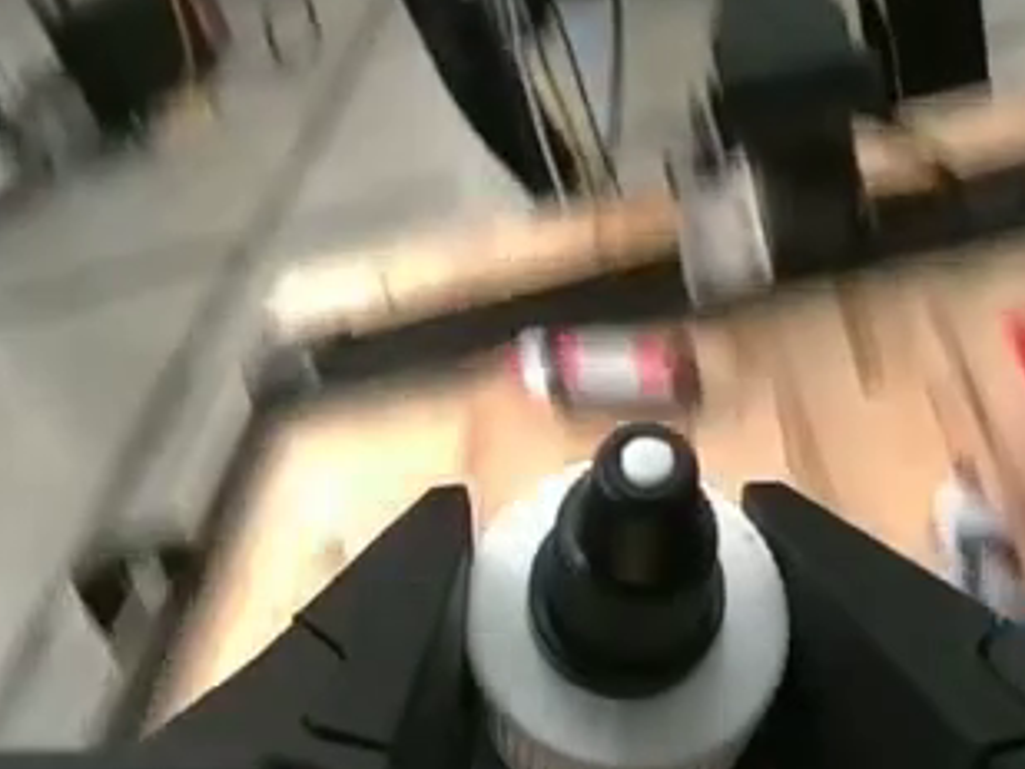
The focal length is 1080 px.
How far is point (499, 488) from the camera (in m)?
0.572
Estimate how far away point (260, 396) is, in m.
0.700
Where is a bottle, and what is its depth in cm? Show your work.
Position in the image: (631, 611)
Opposite edges: (476, 674), (781, 674)
Apparent size = 781 - 476 = 305 px
Physical size ≈ 2.3 cm
Distance = focal length * physical size / apparent size = 1080 * 2.3 / 305 = 8.1 cm
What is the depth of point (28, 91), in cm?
423.0
